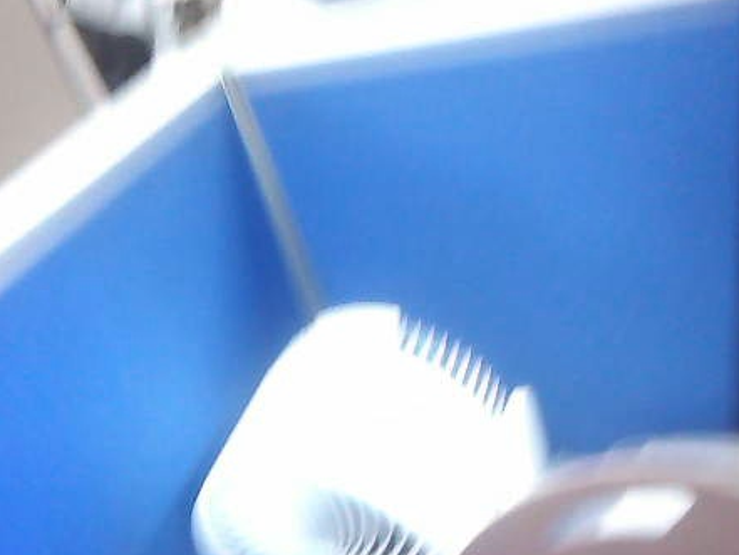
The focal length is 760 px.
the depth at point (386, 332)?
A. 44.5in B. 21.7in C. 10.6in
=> B
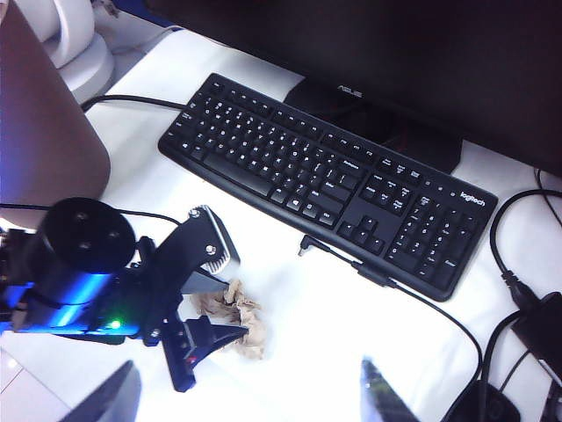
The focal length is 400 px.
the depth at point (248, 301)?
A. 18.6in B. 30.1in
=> A
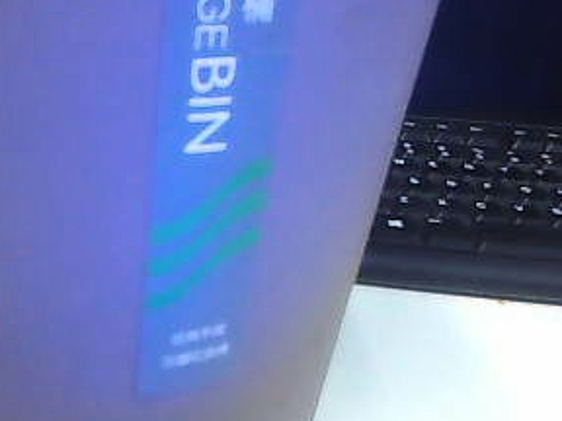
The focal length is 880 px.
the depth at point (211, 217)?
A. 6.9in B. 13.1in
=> A
